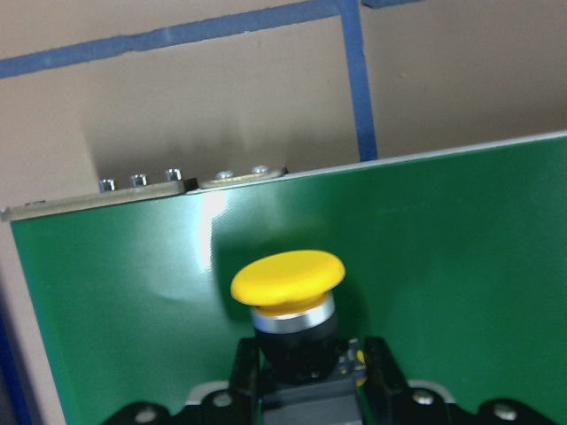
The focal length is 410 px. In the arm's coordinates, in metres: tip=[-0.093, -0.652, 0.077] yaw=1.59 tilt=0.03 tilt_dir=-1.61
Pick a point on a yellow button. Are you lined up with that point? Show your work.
Yellow button: pixel (292, 279)
Spot straight below the gripper: (317, 361)
Offset right in the picture ≈ -0.009 m
Offset up in the picture ≈ 0.038 m
Picture right, in the arm's axes = (cos(yaw), sin(yaw)) = (cos(1.59), sin(1.59)) = (-0.019, 1.000)
Picture up, in the arm's axes = (-sin(yaw), cos(yaw)) = (-1.000, -0.019)
Move = offset right · picture right + offset up · picture up = -0.009 · (-0.019, 1.000) + 0.038 · (-1.000, -0.019) = (-0.038, -0.010) m
Target = tip + move = (-0.093, -0.652) + (-0.038, -0.010) = (-0.131, -0.662) m
Length of the move = √((-0.038)² + (-0.010)²) = 0.039 m
Lined up (within 0.02 m)? 0.039 ≥ 0.02, so no
